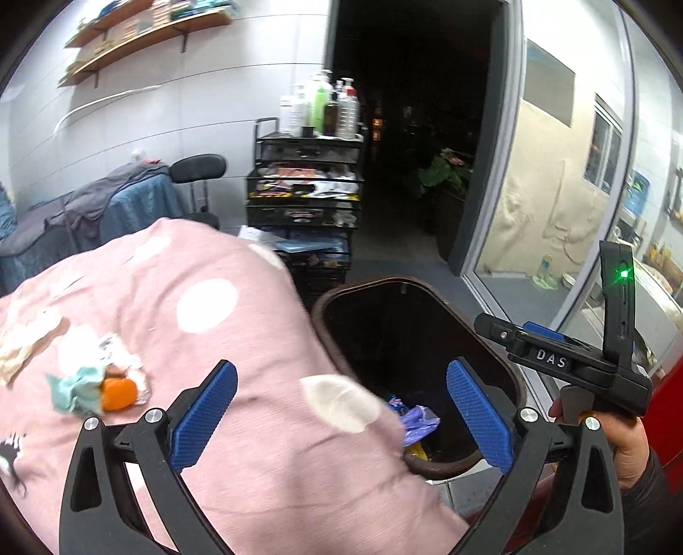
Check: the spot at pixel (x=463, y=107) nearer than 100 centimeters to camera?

no

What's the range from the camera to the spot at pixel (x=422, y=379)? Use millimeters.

459 millimeters

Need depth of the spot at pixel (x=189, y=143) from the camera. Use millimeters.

1045 millimeters

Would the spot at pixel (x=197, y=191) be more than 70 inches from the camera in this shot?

no

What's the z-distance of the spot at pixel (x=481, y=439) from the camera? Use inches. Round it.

3 inches

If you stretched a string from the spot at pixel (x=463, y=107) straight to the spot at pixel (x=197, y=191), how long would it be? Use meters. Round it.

2.55 meters

